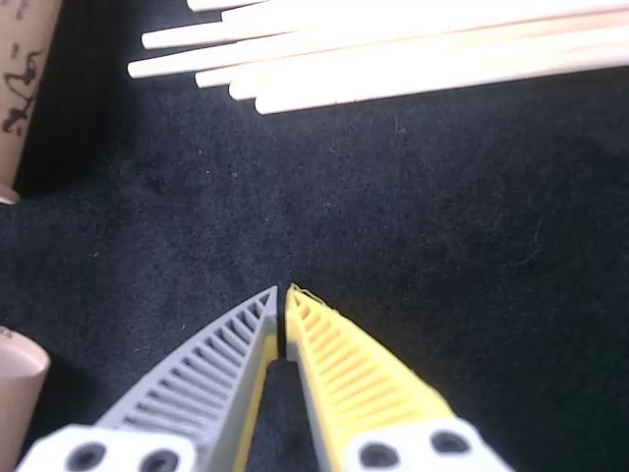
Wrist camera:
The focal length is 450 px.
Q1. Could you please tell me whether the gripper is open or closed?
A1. Closed, or very nearly so.

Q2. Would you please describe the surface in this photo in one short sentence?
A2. The surface is dark, black-looking and fabric-like, with a few bits of lint on it.

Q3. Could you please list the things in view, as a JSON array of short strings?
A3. ["pale thin sticks", "pale object with dark handwritten marks", "pale rounded object at the lower left", "grey and yellow gripper fingers", "dark cloth-like surface"]

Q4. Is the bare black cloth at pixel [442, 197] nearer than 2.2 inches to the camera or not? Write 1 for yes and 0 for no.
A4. 0

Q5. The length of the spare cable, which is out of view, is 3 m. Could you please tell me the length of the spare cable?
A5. 3 m

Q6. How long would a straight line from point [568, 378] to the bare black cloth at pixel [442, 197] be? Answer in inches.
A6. Approximately 2.4 inches

